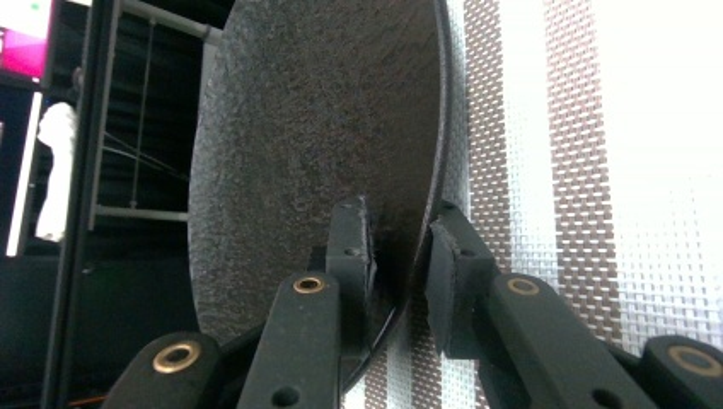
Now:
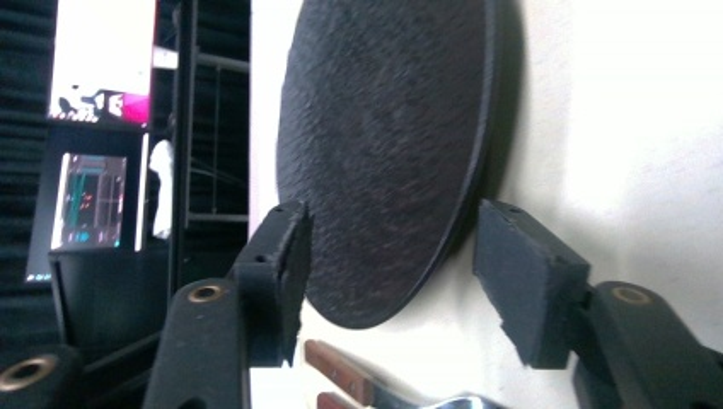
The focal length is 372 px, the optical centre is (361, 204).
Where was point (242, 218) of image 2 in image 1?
[174, 217]
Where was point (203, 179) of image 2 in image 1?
[121, 161]
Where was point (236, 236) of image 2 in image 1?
[163, 239]
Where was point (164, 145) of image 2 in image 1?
[65, 112]
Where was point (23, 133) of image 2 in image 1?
out of view
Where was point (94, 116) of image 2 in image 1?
out of view
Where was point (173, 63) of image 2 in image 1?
[86, 1]
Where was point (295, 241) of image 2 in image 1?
on the gripper
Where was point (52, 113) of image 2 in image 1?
out of view
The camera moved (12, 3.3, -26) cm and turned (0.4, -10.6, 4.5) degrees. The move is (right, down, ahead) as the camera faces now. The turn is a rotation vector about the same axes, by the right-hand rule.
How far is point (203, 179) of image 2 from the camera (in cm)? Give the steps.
Same point in image 1: (121, 161)
Lens distortion: small
Without the rotation = (121, 161) rotated by (-0.4, 10.6, -4.5) degrees = (207, 182)
Disparity in x = 207 − 203 = 4 px, too small to triangulate
Depth by eye ≈ 179.7 cm
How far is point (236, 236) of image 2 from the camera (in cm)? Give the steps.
Same point in image 1: (163, 239)
Lens distortion: small
Without the rotation = (163, 239) rotated by (-0.4, 10.6, -4.5) degrees = (247, 251)
Disparity in y = 251 − 236 = 15 px
Pixels from centre = 251 − 204 = 47 px
Depth = (focal length × move down − pixels from centre × move ahead) / disparity = (372 × 3.3 − 47 × (-26)) / 15 = (1227.6 − (-1222)) / 15 = 2449.6 / 15 = 163.3 cm
